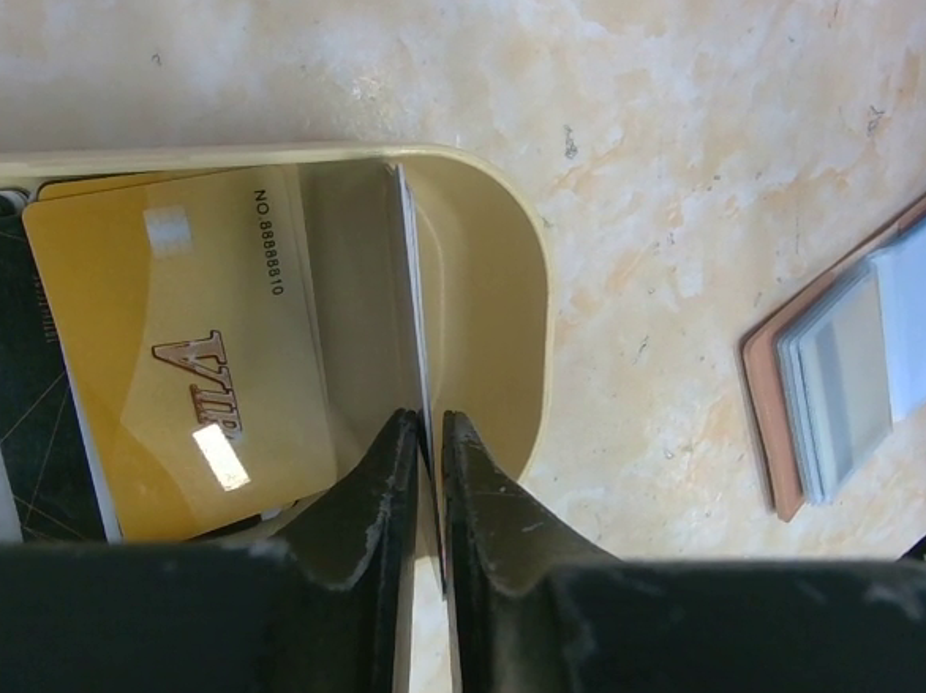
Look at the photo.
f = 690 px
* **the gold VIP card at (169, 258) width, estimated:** 55 mm
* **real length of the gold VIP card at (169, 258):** 82 mm
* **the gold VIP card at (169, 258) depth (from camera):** 149 mm
